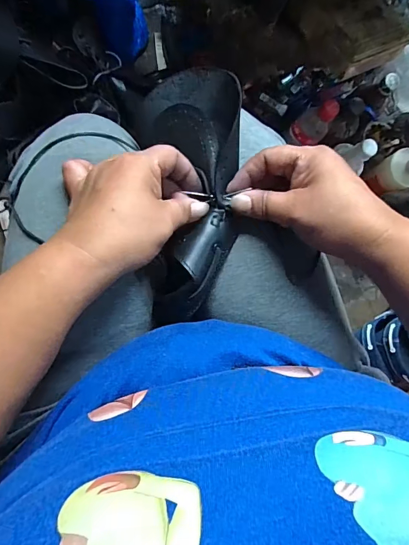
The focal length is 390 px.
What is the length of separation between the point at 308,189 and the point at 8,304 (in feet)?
0.687

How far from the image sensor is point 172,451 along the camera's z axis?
0.168 m

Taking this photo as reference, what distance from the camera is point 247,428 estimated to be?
17.6 cm

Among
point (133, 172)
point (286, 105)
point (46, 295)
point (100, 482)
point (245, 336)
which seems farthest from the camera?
point (286, 105)

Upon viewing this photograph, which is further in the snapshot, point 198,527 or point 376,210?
point 376,210

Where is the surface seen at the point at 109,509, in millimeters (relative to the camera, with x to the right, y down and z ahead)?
(-35, 87, 142)

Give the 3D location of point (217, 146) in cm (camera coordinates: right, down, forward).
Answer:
(1.0, -10.0, 30.8)

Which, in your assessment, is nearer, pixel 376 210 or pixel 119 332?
pixel 376 210

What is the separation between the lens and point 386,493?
135mm

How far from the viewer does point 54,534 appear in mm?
135

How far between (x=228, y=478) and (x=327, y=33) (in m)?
0.521

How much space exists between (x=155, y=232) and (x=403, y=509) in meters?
0.196

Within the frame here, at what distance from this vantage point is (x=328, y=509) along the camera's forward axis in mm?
134

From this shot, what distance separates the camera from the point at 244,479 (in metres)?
0.145

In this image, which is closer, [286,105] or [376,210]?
[376,210]

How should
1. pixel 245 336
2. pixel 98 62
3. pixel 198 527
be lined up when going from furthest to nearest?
pixel 98 62 → pixel 245 336 → pixel 198 527

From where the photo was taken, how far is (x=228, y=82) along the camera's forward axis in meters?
0.319

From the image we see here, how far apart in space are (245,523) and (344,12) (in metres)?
0.542

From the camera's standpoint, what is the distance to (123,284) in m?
0.312

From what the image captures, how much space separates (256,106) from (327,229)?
1.884 ft

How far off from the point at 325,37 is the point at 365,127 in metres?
0.262

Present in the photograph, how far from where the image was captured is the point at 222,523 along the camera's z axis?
0.133m

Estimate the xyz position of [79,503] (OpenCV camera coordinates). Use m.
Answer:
(-0.047, 0.087, 0.146)
